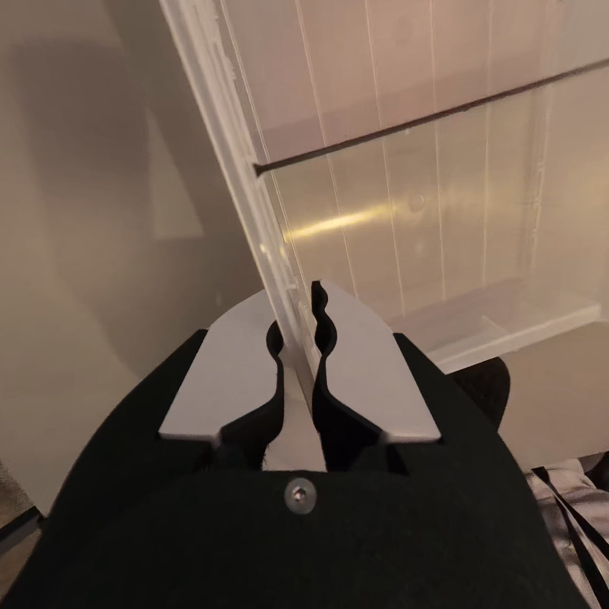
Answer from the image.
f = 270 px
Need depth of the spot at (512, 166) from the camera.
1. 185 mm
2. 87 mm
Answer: 1. 185 mm
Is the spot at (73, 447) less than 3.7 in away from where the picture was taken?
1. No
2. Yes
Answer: 1. No
